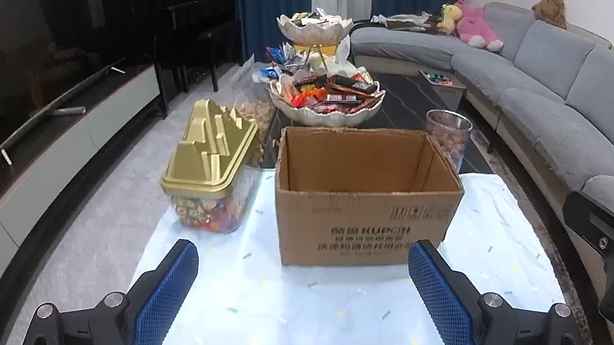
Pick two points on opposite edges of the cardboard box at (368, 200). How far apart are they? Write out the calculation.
Physical size: about 20.5 cm
Edge pixels: (367, 264), (370, 129)
Size in pixels = sqrt((370 - 367)^2 + (264 - 129)^2) = 135 px
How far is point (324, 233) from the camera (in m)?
0.348
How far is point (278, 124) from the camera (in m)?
0.758
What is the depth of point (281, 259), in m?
0.391
